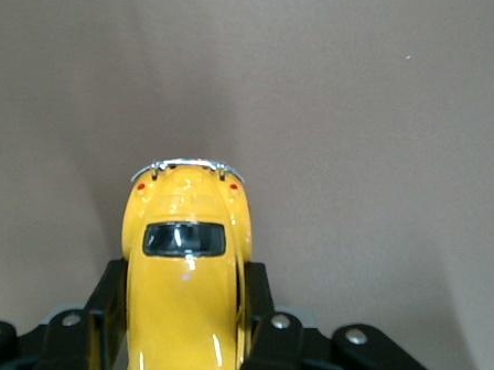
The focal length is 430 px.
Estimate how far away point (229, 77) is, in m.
0.20
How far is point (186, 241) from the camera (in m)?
0.14
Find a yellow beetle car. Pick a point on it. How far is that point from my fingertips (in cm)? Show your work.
Where the fingertips would meet: at (189, 286), depth ≈ 16.4 cm
Yellow beetle car: at (186, 228), depth ≈ 13.8 cm
Ahead = object depth - fingertip depth = 13.8 - 16.4 = -2.6 cm
Right of the fingertips ≈ 0.1 cm
Down from the fingertips ≈ -2.8 cm
Distance = √(ahead² + right² + down²) = √((-2.6)² + 0.1² + (-2.8)²) = 3.8 cm
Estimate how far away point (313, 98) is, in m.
0.20
